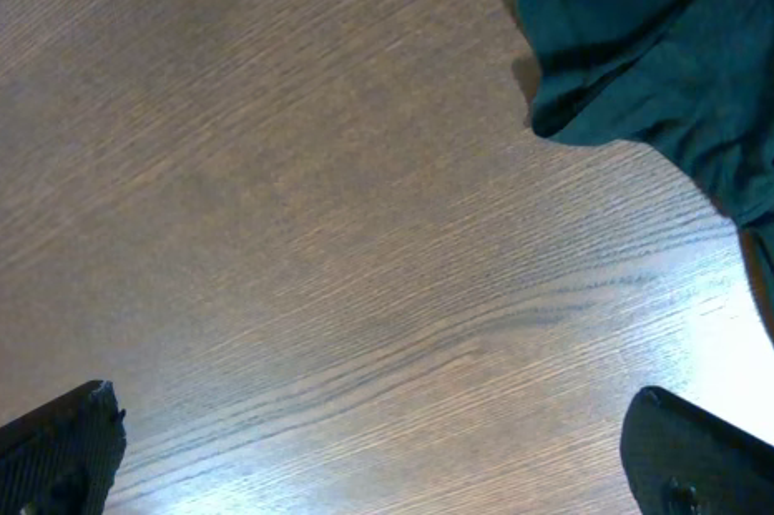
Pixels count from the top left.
Operator: In this image, how far are the gripper's fingertips from the dark garment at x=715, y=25?
[1] 82 mm [2] 141 mm [3] 47 mm [4] 242 mm
Robot: [4] 242 mm
